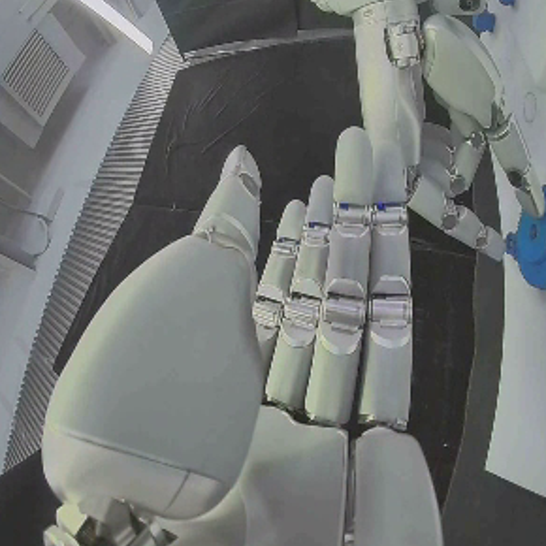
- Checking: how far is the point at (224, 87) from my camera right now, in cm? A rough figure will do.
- Approximately 111 centimetres.
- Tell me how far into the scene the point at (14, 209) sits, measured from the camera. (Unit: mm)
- Roughly 1324 millimetres.
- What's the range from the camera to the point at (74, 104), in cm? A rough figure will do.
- It's about 155 centimetres away.
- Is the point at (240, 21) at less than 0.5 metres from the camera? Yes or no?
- No.
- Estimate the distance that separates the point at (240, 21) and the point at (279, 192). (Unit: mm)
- Straight line: 799 millimetres.
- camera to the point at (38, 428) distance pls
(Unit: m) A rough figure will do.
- 0.85 metres, roughly.
